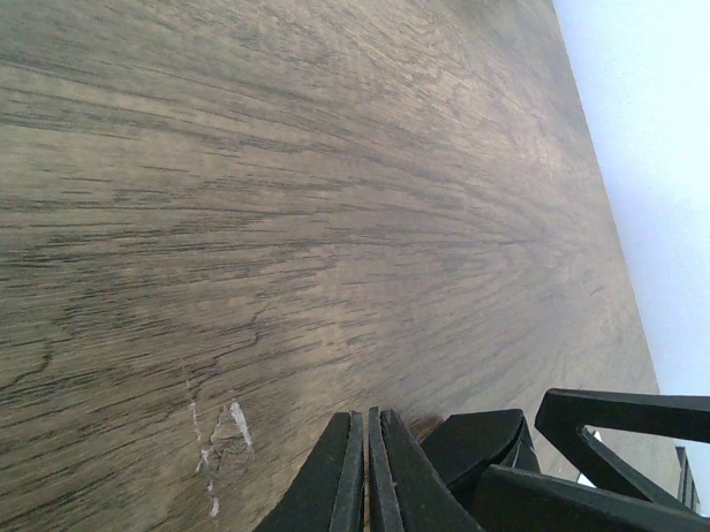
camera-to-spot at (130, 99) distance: 10.2 cm
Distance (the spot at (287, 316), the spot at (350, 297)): 2.8 cm
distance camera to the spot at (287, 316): 12.1 cm
